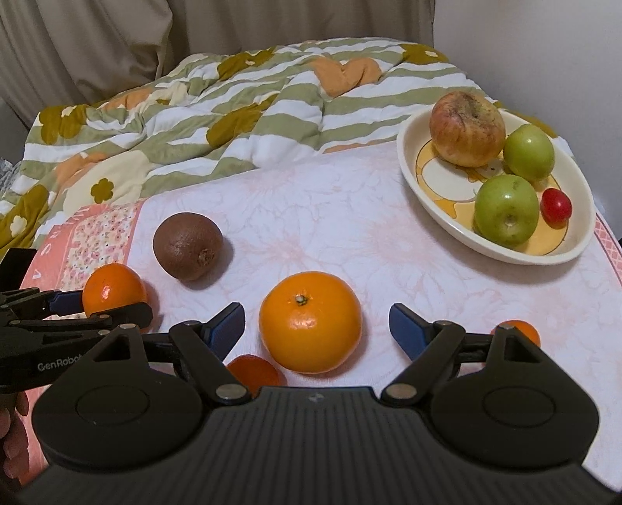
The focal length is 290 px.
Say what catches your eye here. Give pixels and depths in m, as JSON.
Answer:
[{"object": "brown fuzzy kiwi", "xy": [187, 246], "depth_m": 0.190}, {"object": "cream oval dish", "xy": [449, 227], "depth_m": 0.179}, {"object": "pink-clothed table", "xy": [331, 218], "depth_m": 0.232}]

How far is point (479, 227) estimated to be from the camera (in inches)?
7.19

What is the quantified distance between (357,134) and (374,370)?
0.53m

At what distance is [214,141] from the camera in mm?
618

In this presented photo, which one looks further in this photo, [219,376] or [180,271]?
[180,271]

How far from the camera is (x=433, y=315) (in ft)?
0.58

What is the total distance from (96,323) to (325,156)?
9.71 inches

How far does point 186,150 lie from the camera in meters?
0.61

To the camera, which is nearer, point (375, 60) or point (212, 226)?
point (212, 226)

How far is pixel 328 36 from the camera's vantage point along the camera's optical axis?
1.09 meters

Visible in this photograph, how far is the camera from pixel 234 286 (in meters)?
0.21

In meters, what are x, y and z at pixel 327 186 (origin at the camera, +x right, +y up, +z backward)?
(0.011, 0.047, -0.252)

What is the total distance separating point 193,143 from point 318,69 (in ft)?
1.28

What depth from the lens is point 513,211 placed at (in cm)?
15.9

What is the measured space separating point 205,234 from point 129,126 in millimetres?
798

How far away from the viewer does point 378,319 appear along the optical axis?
18.1cm

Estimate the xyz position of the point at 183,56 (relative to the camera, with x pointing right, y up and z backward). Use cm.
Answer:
(-59.2, 83.1, -101.2)

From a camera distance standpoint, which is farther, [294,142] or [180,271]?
[294,142]
